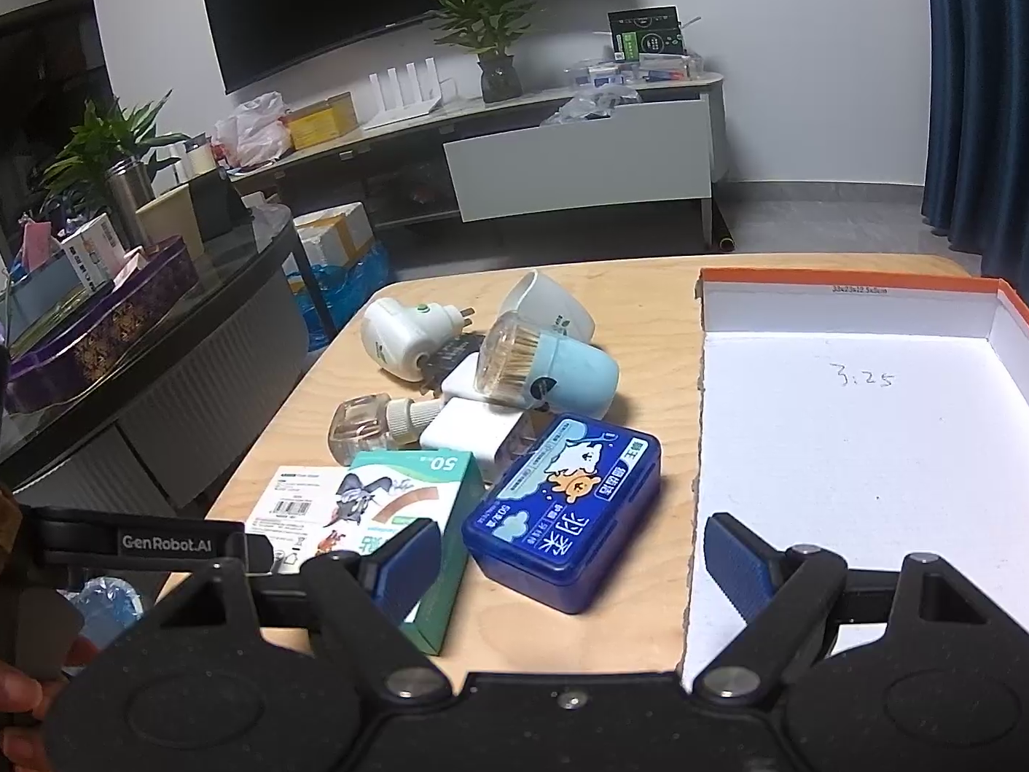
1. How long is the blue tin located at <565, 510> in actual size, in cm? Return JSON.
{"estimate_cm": 9.1}
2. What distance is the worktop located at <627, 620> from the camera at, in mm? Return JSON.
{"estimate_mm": 215}
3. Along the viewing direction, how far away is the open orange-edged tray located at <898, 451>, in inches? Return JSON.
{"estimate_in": 10.0}
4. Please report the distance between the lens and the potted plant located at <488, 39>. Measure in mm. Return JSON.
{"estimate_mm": 1170}
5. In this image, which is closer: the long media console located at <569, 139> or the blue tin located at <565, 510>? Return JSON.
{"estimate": "blue tin"}
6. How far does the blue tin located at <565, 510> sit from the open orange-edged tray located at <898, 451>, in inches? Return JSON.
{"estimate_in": 7.1}
